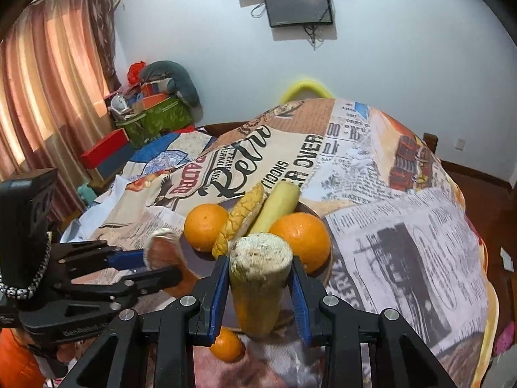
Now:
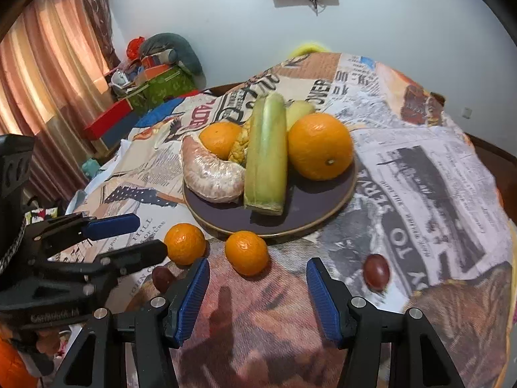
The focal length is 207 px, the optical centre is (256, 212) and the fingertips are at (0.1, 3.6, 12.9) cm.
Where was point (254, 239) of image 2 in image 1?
[229, 337]
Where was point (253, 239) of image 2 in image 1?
[228, 337]
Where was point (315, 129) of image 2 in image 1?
[293, 237]
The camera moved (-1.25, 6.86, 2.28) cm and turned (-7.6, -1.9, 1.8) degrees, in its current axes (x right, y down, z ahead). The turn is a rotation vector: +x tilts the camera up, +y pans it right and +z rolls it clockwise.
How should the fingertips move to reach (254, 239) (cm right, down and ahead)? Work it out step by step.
Match in image 1: (229, 337)
Lens distortion: too large to triangulate
Depth by eye ~ 14.5 cm
Right of the camera = (x - centre x) * depth / focal length = (254 - 256) * 14.5 / 207 = -0.1 cm
Down from the camera = (y - centre y) * depth / focal length = (239 - 212) * 14.5 / 207 = 1.9 cm
Offset = (right, down, depth) - fingertips = (-0.1, 1.9, 14.5) - (0.1, 3.6, 12.9) = (-0.2, -1.7, 1.6) cm
Is that point where the fingertips would close? no
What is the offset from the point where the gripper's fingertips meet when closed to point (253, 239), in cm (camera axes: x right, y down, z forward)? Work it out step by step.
Match in image 1: (228, 337)
Lens distortion: too large to triangulate
Depth by eye ~ 14.4 cm
Right of the camera = (x - centre x) * depth / focal length = (253 - 256) * 14.4 / 207 = -0.2 cm
Down from the camera = (y - centre y) * depth / focal length = (239 - 212) * 14.4 / 207 = 1.9 cm
Offset = (right, down, depth) - fingertips = (-0.2, 1.9, 14.4) - (0.1, 3.6, 12.9) = (-0.3, -1.7, 1.5) cm
Is that point where the fingertips would close? no
